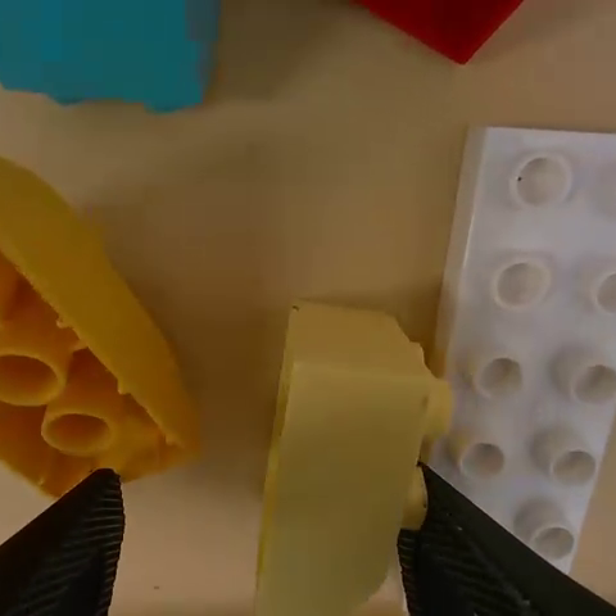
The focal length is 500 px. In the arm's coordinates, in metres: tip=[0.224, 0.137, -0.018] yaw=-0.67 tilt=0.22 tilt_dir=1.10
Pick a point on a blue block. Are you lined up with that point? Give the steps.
Blue block: at (145, 51)
Where the gripper would land: (259, 494)
Offset right in the picture ≈ -0.016 m
Offset up in the picture ≈ 0.075 m
Picture right, in the arm's axes = (cos(yaw), sin(yaw)) = (cos(-0.67), sin(-0.67)) = (0.784, -0.621)
Picture up, in the arm's axes = (-sin(yaw), cos(yaw)) = (0.621, 0.784)
Move = offset right × picture right + offset up × picture up = -0.016 × (0.784, -0.621) + 0.075 × (0.621, 0.784) = (0.034, 0.069) m
Target = tip + move = (0.224, 0.137) + (0.034, 0.069) = (0.258, 0.206) m
Distance to move = √(0.034² + 0.069²) = 0.077 m
Lined up (within 0.02 m)? 0.077 ≥ 0.02, so no
